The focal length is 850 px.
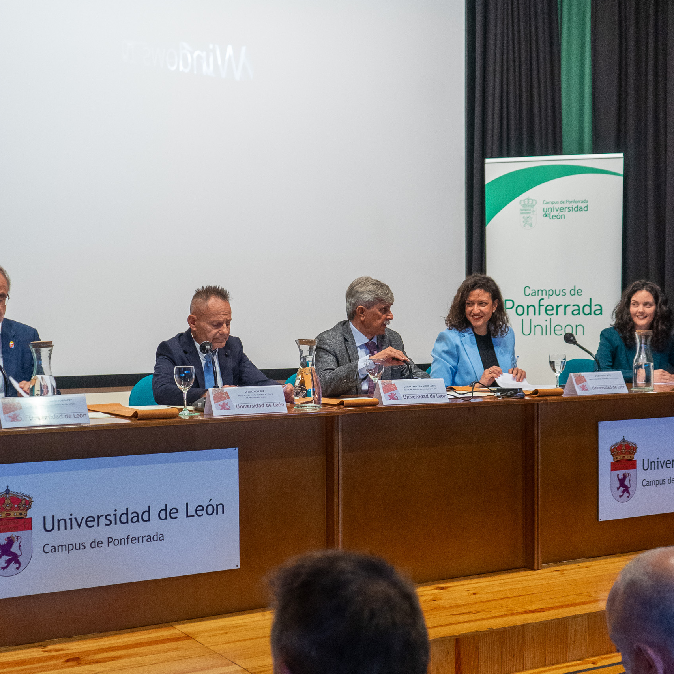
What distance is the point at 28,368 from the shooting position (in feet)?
11.1

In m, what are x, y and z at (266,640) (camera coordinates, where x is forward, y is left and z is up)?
(2.15, 0.18, -0.77)

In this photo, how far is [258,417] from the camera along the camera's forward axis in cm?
236

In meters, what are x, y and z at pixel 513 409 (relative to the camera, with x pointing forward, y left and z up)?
(2.76, -0.57, -0.23)

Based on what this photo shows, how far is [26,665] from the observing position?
197 cm

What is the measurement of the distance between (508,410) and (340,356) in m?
0.98

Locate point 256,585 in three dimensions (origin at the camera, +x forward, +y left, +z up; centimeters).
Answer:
(236, 22, -69)

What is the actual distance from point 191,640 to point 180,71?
3067 millimetres

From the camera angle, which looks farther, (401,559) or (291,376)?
(291,376)

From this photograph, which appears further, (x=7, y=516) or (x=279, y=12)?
(x=279, y=12)

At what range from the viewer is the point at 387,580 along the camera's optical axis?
2.98 ft

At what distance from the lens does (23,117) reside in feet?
13.0

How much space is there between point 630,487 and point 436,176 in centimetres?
266

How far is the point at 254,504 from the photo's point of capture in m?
2.35

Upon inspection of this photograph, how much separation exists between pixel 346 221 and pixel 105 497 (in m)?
2.93

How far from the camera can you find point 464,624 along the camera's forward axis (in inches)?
88.3

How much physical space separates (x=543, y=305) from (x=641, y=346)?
1923mm

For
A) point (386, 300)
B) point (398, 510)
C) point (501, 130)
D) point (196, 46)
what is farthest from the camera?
point (501, 130)

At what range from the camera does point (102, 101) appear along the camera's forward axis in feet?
13.6

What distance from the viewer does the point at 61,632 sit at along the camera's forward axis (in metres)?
2.11

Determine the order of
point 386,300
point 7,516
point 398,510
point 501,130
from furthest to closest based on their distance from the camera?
point 501,130, point 386,300, point 398,510, point 7,516

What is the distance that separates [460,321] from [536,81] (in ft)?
7.03

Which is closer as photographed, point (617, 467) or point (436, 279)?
point (617, 467)
